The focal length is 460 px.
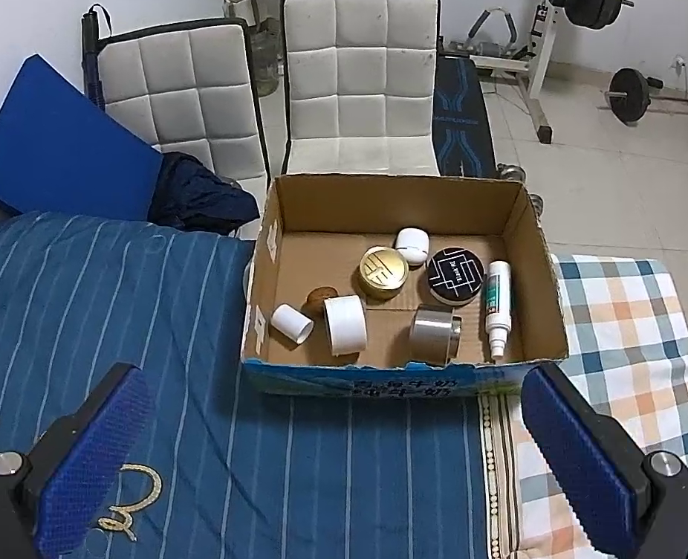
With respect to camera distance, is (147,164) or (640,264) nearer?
(640,264)

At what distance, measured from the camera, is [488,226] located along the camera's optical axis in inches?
24.27

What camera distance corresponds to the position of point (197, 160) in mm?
1073

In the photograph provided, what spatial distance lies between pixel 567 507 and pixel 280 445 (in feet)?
1.11

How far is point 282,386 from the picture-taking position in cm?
47.7

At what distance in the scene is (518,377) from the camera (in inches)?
17.79

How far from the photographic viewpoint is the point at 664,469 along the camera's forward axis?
6.8 cm

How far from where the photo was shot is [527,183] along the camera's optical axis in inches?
66.53

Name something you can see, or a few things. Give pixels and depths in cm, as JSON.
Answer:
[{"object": "round gold-lidded tin", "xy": [384, 273], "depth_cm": 57.0}, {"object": "open brown cardboard box", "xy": [542, 279], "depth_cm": 49.8}, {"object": "small white pod-shaped case", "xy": [411, 243], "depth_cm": 59.9}, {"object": "blue striped bedspread", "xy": [181, 435], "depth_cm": 48.3}, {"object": "green label", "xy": [492, 305], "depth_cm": 54.0}, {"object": "silver metal cylinder", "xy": [436, 334], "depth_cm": 48.6}]

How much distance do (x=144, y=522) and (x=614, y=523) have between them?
0.50m

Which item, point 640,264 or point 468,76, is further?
point 468,76

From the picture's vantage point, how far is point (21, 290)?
1.761 ft

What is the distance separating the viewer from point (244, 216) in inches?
40.58

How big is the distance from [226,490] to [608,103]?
251.0 cm

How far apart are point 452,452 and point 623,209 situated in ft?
5.28

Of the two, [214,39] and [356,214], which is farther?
[214,39]

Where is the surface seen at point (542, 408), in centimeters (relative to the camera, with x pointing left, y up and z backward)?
(-4.9, -3.3, -10.3)

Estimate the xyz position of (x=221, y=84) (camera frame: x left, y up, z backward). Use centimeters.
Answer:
(27.8, 43.5, -93.3)
